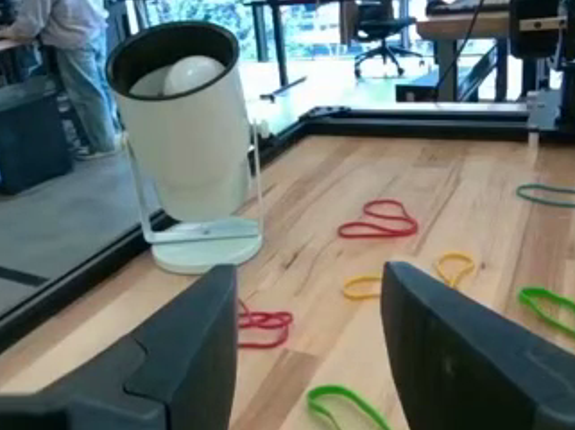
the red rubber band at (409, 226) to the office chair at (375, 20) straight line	137.4 inches
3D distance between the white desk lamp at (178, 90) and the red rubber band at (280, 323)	7.7 inches
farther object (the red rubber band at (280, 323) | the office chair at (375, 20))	the office chair
